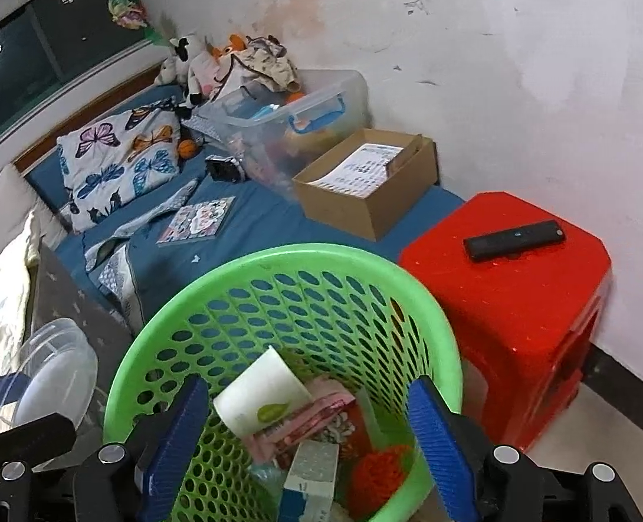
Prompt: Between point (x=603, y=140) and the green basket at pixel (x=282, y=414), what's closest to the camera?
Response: The green basket at pixel (x=282, y=414)

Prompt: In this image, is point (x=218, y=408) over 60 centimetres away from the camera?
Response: No

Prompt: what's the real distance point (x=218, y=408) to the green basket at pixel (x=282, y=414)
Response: 6.2 centimetres

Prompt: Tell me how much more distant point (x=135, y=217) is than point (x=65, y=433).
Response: 108.2 centimetres

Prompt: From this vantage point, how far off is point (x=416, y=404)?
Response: 10.9 centimetres

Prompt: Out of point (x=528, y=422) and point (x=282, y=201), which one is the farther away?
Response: Point (x=282, y=201)

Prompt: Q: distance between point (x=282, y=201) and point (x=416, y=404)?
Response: 84.5 centimetres

